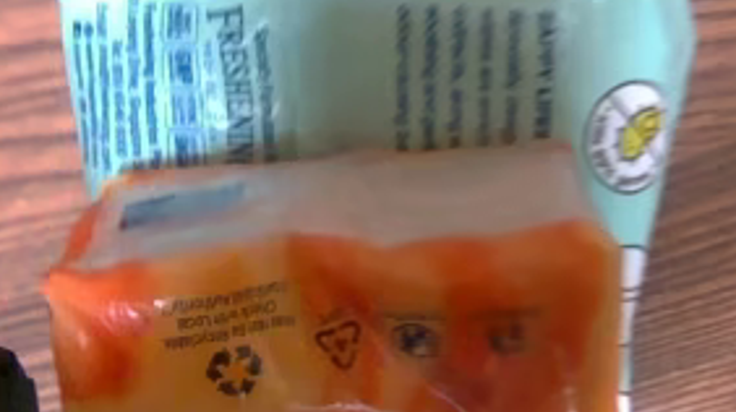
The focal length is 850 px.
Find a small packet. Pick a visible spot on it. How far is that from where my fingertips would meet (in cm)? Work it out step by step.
Where the fingertips would meet: at (461, 399), depth: about 9.5 cm
Small packet: at (337, 316), depth: about 7.7 cm
Ahead = object depth - fingertip depth = 7.7 - 9.5 = -1.8 cm
Right of the fingertips: about -1.1 cm
Down from the fingertips: about -1.4 cm
Distance = sqrt(ahead^2 + right^2 + down^2) = sqrt((-1.8)^2 + (-1.1)^2 + (-1.4)^2) = 2.5 cm
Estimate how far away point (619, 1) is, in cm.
9.3
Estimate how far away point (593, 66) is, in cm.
9.3
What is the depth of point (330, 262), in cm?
7.8
